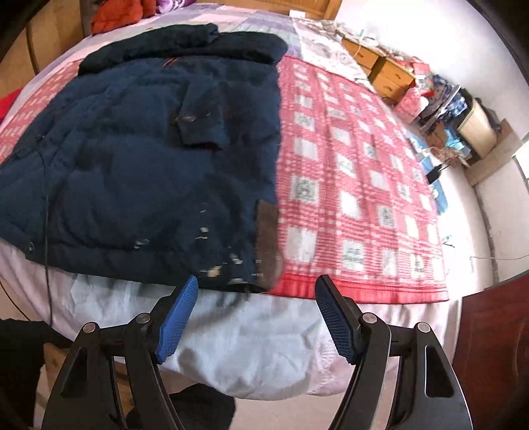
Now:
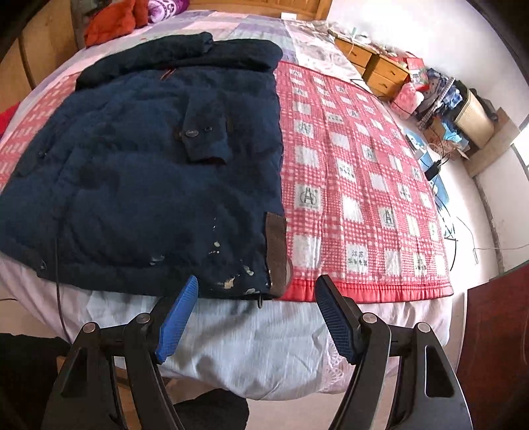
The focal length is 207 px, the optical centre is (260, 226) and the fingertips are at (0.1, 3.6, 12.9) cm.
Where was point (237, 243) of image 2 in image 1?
[227, 230]
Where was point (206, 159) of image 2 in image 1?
[201, 144]
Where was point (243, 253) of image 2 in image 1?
[232, 241]
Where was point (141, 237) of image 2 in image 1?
[129, 222]
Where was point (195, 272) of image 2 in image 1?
[181, 258]
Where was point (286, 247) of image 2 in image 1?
[279, 238]
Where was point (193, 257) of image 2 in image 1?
[180, 243]
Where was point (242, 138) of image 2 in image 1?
[240, 126]
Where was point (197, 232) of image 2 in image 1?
[186, 217]
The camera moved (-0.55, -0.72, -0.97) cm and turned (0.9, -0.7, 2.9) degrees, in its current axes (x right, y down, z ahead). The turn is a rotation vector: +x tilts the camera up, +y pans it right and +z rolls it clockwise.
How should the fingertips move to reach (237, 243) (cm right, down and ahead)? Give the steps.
Same point in image 1: (227, 230)
Lens distortion: small
Corrected for the turn = (227, 230) rotated by (-0.9, 0.7, -2.9) degrees = (230, 235)
Shift in y = 235 - 243 = -8 px, too small to triangulate
Depth ≈ 18.5 cm
Right of the camera = (x - centre x) * depth / focal length = (237 - 260) * 18.5 / 207 = -2.1 cm
Down from the camera = (y - centre y) * depth / focal length = (243 - 226) * 18.5 / 207 = 1.5 cm
Offset = (right, down, depth) - fingertips = (-2.1, 1.5, 18.5) - (0.1, 3.6, 12.9) = (-2.2, -2.1, 5.6) cm
Between the fingers? no
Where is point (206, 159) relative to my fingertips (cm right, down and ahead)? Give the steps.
Same point in image 1: (201, 144)
Lens distortion: small
Corrected for the turn = (201, 144) rotated by (-0.9, 0.7, -2.9) degrees = (200, 151)
Shift in y = 151 - 159 = -8 px, too small to triangulate
Depth ≈ 22.8 cm
Right of the camera ≈ -6.3 cm
Down from the camera ≈ -7.8 cm
Offset = (right, down, depth) - fingertips = (-6.3, -7.8, 22.8) - (0.1, 3.6, 12.9) = (-6.4, -11.4, 9.9) cm
Between the fingers? no
